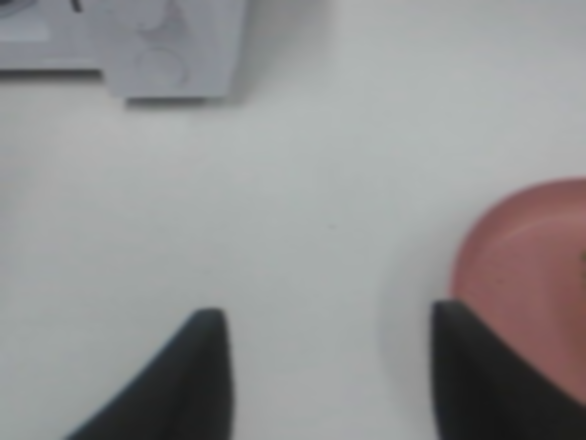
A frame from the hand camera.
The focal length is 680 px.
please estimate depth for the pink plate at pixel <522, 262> 416 millimeters
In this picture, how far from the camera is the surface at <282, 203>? 465 millimeters
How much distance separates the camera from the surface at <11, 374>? 394 millimeters
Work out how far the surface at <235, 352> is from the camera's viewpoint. 395 millimeters
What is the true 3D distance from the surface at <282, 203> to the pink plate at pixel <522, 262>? 161 millimeters
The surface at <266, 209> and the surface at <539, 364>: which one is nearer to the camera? The surface at <539, 364>
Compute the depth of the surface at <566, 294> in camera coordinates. 401 millimeters
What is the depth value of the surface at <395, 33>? 585 millimeters
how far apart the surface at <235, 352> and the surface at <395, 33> 330 millimeters
